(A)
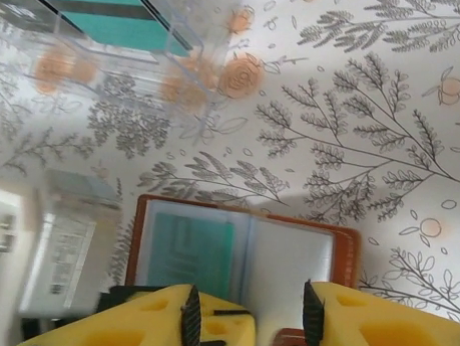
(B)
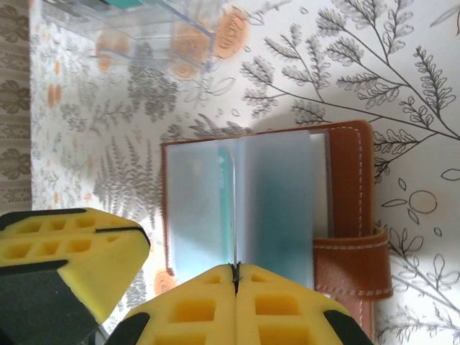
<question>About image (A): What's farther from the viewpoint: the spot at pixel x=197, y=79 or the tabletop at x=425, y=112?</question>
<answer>The spot at pixel x=197, y=79.</answer>
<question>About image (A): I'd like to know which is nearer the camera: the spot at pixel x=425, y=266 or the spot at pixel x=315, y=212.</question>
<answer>The spot at pixel x=425, y=266.</answer>
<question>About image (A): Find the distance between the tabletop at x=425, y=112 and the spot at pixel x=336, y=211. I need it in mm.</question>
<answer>Roughly 67 mm.</answer>
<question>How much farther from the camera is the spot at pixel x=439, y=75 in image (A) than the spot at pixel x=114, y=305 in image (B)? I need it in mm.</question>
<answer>60 mm.</answer>
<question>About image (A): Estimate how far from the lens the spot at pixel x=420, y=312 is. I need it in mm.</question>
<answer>Roughly 72 mm.</answer>
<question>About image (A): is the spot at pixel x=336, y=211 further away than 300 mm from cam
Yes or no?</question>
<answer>No.</answer>
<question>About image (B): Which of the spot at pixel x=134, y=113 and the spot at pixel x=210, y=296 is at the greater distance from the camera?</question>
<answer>The spot at pixel x=134, y=113.</answer>
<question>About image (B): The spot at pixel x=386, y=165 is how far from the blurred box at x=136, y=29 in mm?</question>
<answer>Roughly 234 mm.</answer>
